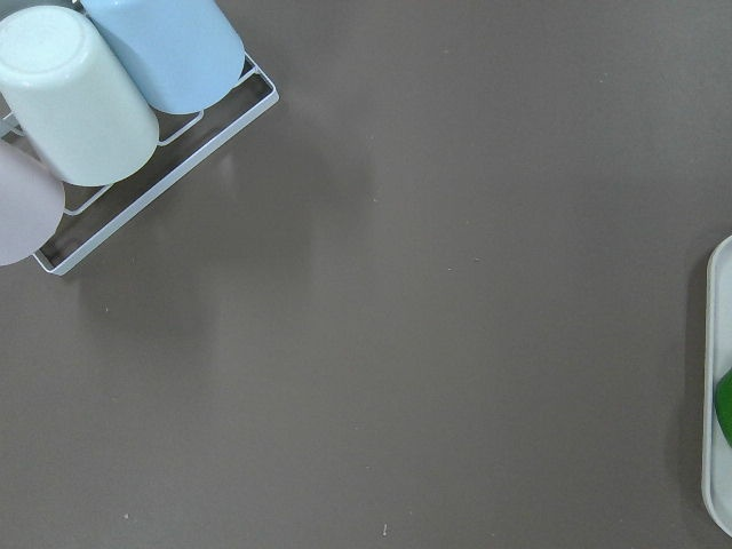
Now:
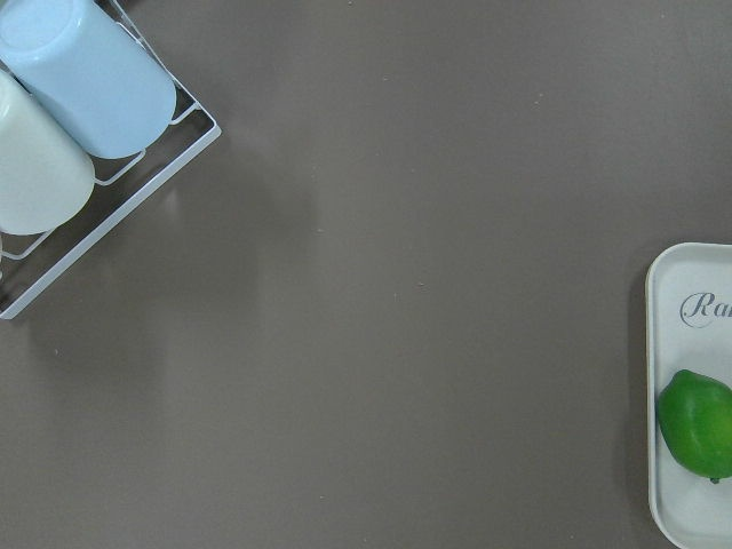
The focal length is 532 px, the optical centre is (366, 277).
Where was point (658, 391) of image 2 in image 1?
[716, 381]
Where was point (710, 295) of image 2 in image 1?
out of view
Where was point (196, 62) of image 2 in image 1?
[256, 27]
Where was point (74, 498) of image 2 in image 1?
[119, 455]
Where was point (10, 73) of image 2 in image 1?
[87, 15]
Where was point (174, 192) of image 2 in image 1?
[229, 156]
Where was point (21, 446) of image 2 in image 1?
[68, 401]
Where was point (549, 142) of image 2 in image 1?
[613, 121]
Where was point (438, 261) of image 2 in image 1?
[494, 237]
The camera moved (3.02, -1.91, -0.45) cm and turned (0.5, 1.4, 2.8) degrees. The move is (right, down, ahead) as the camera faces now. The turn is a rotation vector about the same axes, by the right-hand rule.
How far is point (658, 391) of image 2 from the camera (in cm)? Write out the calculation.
In image 1: (716, 381)
Lens distortion: small
Without the rotation = (716, 381) rotated by (-0.5, -1.4, -2.8) degrees = (703, 367)
Shift in x = 703 − 658 = 45 px
Pixels from centre = 703 − 366 = 337 px
Depth = (focal length × move right − pixels from centre × move ahead) ÷ shift = (532 × 3.02 − 337 × (-0.45)) ÷ 45 = (1606.64 − (-151.65)) ÷ 45 = 1758.29 ÷ 45 = 39.1 cm
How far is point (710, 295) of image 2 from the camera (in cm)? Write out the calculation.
In image 1: out of view, so can't triangulate
Depth by eye ≈ 40.4 cm
